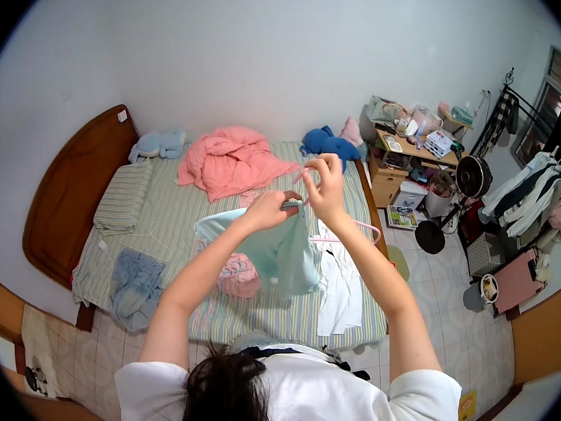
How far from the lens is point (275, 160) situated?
5.221 feet

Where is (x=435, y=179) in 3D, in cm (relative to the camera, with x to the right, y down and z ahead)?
(144.1, -29.4, 163.1)

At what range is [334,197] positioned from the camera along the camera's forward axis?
14.10 inches

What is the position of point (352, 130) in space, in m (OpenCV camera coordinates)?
(0.585, -0.660, 1.631)

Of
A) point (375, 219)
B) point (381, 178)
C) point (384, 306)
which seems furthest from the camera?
point (381, 178)

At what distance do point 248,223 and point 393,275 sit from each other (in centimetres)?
27.1

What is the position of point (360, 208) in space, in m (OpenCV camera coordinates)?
(0.540, -0.012, 1.400)

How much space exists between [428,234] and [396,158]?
78.9 cm

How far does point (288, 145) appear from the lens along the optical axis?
1.78m

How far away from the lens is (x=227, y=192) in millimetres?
1402

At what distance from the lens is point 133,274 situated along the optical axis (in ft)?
3.30

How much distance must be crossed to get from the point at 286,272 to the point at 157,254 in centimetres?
92.2

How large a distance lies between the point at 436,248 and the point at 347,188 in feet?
3.61

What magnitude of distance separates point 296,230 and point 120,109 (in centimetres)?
195.6

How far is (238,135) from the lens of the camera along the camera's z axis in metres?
1.52

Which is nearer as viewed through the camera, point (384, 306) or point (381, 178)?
point (384, 306)

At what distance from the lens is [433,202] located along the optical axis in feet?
5.02

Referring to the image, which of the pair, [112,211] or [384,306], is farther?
[112,211]

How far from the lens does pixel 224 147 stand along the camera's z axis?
4.660 ft

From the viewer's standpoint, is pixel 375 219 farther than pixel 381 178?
No

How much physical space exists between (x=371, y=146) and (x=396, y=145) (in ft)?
1.55

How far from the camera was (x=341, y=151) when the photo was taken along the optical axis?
5.179 feet

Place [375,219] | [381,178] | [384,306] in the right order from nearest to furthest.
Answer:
[384,306], [375,219], [381,178]
